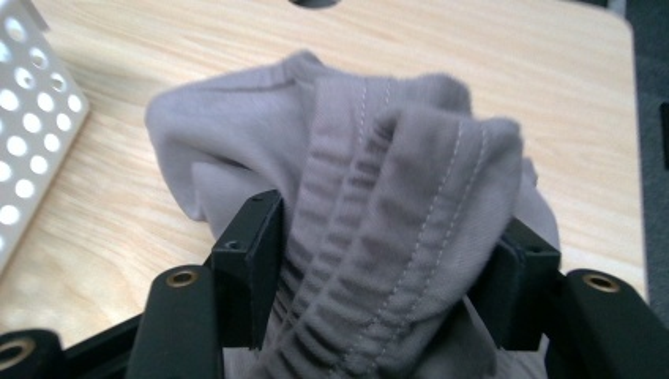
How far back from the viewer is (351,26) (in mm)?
262

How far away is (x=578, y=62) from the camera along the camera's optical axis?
9.82 inches

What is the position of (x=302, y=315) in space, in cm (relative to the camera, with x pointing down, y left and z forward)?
(3.1, 0.8, 8.6)

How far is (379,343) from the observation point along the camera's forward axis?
80 millimetres

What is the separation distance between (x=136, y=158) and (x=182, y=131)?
3.40 inches

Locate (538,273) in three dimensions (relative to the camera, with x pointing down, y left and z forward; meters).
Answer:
(0.017, -0.042, 0.070)

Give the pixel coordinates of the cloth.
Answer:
[354,135]

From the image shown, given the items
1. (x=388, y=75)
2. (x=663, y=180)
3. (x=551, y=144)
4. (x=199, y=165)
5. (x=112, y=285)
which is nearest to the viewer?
(x=199, y=165)

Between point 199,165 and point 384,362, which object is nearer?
point 384,362

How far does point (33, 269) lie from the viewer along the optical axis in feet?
0.53

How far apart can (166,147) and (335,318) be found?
10.0cm

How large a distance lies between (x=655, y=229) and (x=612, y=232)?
43.39 inches

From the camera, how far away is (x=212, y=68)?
9.17 inches

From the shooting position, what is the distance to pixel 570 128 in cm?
21.7

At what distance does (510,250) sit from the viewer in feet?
0.24

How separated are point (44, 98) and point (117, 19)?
0.12 m

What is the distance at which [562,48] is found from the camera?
25.7 cm

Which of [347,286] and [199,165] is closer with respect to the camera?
[347,286]
